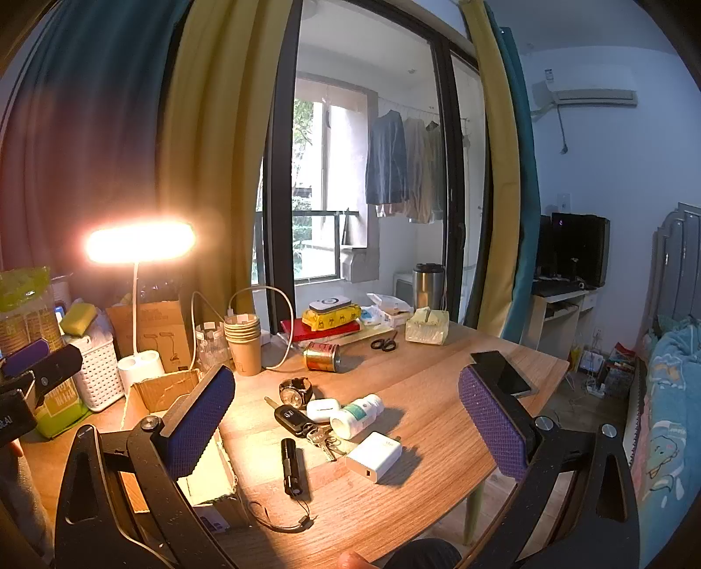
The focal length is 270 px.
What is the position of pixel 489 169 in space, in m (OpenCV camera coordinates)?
(0.685, -0.560, 1.079)

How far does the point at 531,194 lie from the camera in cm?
94.6

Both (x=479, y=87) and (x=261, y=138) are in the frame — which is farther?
(x=479, y=87)

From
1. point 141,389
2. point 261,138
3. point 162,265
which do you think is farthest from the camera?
point 261,138

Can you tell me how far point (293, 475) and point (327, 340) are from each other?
1.332 feet

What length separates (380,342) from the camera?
64.3cm

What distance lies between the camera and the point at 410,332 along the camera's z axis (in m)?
0.634

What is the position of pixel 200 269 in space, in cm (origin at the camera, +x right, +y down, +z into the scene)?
(-34.3, -3.9, 57.1)

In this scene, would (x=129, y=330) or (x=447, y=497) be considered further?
(x=129, y=330)

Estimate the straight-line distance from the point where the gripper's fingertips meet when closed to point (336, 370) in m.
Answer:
0.412

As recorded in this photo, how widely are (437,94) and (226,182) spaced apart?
4.307 ft

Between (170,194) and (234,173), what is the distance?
16.5 cm

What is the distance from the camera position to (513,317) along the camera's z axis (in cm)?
102.0

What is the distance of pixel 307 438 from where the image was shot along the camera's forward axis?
0.335m

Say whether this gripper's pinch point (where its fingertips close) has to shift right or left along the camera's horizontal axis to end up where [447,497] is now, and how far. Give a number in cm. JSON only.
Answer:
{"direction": "right", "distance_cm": 11.5}

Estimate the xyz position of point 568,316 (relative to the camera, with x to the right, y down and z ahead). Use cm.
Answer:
(129.7, 17.7, 117.2)

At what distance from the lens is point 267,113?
53.5cm

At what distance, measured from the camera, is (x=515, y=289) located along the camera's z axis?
102.7 centimetres

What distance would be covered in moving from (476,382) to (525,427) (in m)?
0.030

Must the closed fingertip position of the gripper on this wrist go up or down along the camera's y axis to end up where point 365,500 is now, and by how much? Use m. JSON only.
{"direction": "down", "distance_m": 0.205}

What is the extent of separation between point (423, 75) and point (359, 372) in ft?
5.299

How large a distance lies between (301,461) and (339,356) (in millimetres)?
306

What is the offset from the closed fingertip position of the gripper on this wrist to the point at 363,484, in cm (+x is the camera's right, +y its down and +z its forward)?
(2.0, 19.8, 12.7)

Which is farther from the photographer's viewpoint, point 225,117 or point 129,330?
point 225,117

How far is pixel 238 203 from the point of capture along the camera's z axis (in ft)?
1.884

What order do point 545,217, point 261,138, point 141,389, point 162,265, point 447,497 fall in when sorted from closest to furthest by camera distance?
point 447,497 → point 141,389 → point 162,265 → point 261,138 → point 545,217

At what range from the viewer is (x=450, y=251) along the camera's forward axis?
1.209 m
